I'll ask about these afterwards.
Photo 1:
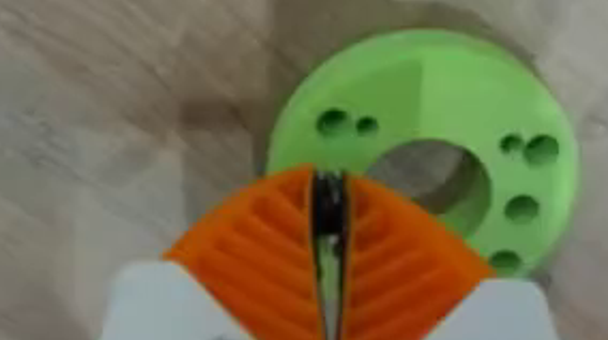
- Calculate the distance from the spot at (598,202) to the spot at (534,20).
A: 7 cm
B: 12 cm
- A
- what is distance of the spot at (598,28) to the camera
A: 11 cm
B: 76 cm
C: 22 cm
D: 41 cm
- C
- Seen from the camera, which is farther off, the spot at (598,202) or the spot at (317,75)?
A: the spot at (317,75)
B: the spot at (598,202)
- B
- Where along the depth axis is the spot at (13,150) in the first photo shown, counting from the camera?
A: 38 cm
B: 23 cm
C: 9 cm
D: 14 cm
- B
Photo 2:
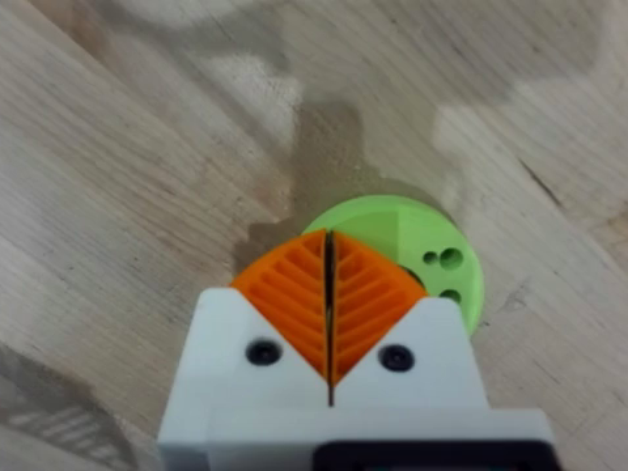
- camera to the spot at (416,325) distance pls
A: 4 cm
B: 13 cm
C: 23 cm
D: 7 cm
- B
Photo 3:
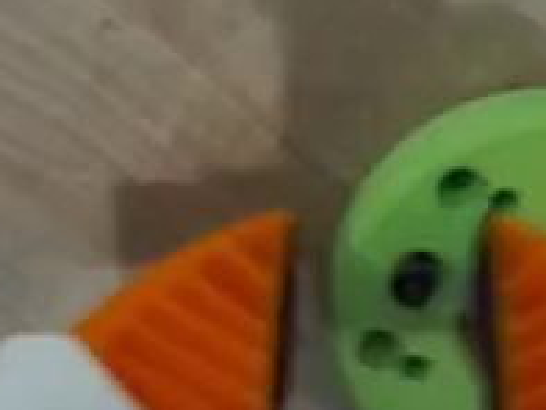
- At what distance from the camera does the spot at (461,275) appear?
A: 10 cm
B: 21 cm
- B
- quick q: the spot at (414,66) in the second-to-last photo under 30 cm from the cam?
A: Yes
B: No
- A
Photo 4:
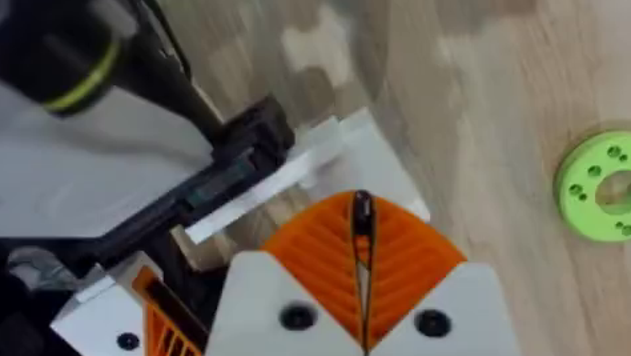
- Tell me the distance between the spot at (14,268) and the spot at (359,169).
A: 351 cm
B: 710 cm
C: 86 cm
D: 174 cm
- D
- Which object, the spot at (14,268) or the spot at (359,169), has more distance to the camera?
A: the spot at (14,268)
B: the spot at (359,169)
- A
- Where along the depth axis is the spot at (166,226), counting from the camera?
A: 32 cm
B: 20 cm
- B
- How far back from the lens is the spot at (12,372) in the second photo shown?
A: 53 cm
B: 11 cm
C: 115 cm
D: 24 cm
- D
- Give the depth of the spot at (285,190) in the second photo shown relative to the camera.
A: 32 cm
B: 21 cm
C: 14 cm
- B
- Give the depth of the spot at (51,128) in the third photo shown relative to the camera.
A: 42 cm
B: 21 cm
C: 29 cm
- B
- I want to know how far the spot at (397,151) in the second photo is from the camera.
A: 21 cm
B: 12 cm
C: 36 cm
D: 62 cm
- A
